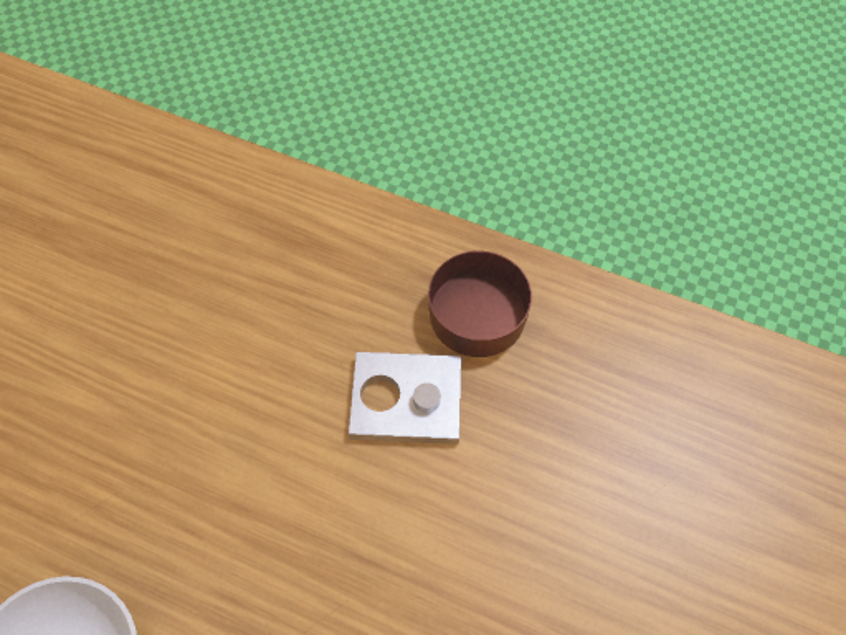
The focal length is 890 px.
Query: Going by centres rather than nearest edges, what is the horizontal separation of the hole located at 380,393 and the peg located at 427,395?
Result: roughly 3.4 cm
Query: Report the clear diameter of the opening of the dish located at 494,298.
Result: roughly 7.5 cm
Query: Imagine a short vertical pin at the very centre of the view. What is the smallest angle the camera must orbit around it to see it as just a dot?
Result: roughly 29°
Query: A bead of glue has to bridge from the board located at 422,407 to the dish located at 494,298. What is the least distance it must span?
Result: roughly 0.6 cm
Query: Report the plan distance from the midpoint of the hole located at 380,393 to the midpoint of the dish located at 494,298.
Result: roughly 10.2 cm
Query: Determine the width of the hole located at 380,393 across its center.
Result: roughly 2.9 cm
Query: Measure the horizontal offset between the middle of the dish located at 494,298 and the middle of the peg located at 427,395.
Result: roughly 8.7 cm
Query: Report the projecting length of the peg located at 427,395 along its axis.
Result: roughly 0.9 cm
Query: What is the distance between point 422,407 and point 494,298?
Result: roughly 11.5 cm
